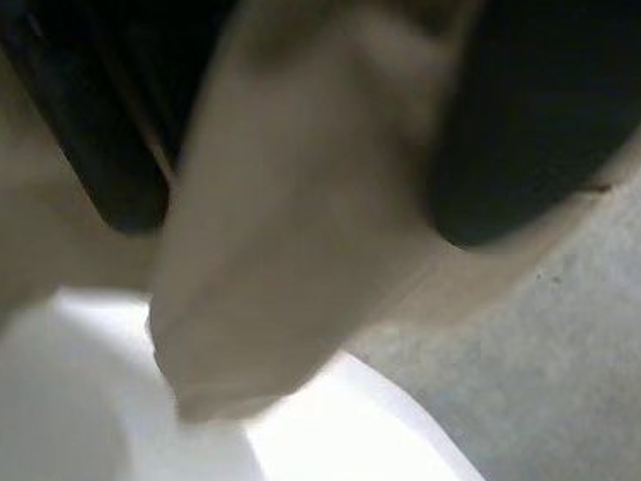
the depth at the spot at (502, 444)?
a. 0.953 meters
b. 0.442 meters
a
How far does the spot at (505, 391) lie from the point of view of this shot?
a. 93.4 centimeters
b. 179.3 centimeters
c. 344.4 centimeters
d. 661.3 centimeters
a
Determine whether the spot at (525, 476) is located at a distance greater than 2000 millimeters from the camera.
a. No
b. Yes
a
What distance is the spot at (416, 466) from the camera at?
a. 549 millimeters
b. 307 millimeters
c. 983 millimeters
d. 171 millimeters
a
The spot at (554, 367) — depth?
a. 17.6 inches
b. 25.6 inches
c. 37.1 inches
c
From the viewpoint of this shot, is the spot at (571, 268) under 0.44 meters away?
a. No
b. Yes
a
